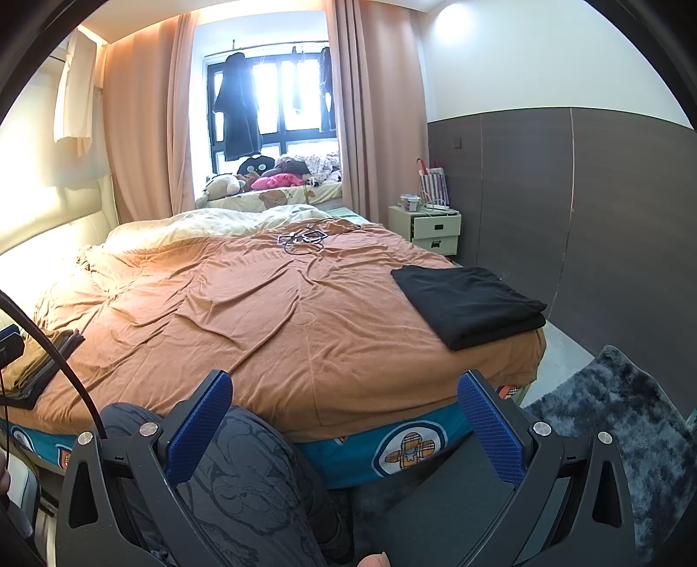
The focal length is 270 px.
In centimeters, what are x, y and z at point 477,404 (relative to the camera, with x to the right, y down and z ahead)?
(5.8, 4.8, 10.2)

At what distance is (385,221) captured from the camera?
2103 mm

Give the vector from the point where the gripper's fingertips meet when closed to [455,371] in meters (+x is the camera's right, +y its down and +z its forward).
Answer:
(0.192, 0.096, 0.309)

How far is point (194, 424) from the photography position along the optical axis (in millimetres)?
86

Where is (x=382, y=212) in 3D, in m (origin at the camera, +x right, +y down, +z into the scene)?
(0.302, -0.639, 2.070)

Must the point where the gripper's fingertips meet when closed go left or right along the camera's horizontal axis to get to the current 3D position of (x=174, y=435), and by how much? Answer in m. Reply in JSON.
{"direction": "left", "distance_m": 0.060}

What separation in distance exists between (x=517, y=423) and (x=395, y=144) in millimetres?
2192

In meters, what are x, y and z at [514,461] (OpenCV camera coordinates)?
(0.059, 0.057, 0.069)

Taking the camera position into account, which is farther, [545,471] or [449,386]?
[449,386]

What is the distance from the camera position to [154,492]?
0.046 meters

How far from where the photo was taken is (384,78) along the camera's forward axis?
162.9 centimetres

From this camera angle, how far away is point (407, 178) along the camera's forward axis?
201.1cm

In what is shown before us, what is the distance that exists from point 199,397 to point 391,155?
85.12 inches

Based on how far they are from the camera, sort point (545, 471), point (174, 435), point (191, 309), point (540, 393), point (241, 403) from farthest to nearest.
point (540, 393)
point (191, 309)
point (241, 403)
point (174, 435)
point (545, 471)

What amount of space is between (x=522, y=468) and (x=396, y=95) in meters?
2.324

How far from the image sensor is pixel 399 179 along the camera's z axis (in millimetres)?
1998

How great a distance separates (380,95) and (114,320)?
2.140m

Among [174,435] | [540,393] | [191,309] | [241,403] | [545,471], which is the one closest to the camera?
[545,471]

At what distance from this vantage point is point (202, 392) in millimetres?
99

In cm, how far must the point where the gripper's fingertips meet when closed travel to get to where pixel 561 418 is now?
99.2

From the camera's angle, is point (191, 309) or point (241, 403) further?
point (191, 309)

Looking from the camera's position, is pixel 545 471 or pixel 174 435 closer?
pixel 545 471

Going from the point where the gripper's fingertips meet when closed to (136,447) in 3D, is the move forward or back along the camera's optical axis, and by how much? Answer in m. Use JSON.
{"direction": "back", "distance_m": 0.068}

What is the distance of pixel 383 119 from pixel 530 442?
2204 mm

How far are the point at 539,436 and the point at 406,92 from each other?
2.374 m

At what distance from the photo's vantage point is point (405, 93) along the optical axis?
1723 millimetres

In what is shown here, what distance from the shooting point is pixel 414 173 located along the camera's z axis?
6.588 ft
